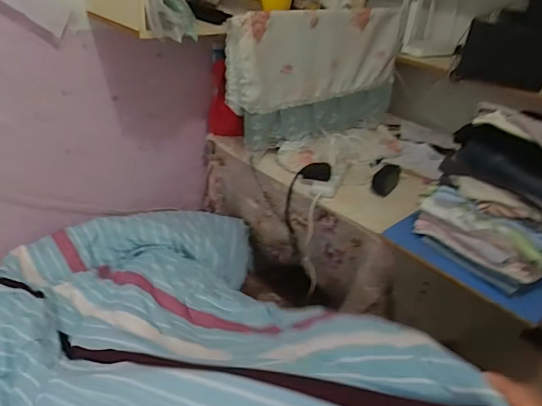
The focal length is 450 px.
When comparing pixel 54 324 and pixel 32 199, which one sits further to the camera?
pixel 32 199

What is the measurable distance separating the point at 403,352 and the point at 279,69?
1037mm

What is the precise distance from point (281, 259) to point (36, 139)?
0.953m

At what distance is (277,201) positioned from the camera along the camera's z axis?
4.949ft

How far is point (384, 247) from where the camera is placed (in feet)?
4.023

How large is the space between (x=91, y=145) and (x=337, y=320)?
3.378 feet

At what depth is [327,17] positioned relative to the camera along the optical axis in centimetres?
136.9

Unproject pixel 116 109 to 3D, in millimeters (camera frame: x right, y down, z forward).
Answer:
(-486, -294, 1451)

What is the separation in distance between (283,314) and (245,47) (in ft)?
2.419

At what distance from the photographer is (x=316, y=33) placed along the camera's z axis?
1379 millimetres

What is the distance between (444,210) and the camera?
1.094 metres

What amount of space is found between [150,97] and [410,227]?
36.84 inches

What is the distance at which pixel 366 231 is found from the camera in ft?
4.128

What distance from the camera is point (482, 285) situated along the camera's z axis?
1.042 metres

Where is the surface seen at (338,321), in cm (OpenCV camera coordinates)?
(11.1, 19.5, 74.0)

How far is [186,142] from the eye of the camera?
1693 mm

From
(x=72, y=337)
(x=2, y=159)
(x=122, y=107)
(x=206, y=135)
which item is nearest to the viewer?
(x=72, y=337)

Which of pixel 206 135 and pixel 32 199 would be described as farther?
pixel 206 135

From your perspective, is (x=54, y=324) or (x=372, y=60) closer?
(x=54, y=324)

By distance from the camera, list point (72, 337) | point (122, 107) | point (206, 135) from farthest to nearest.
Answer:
1. point (206, 135)
2. point (122, 107)
3. point (72, 337)

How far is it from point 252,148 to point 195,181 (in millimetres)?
415

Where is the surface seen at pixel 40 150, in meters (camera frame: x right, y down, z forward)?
(-0.650, -0.148, 1.309)

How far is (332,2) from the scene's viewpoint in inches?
62.82
